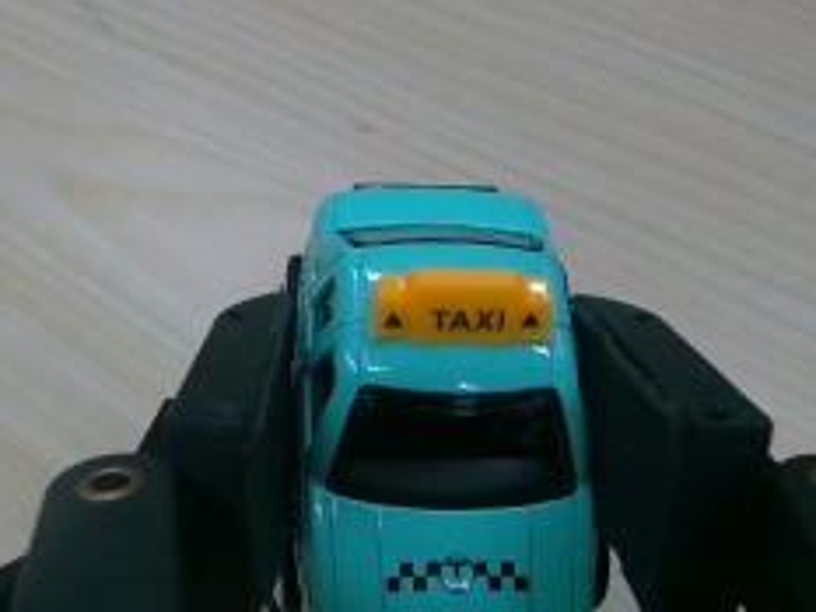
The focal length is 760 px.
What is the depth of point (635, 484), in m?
0.07
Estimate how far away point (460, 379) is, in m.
0.08
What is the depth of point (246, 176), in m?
0.19
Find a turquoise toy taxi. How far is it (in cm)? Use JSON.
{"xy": [446, 550], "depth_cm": 7.5}
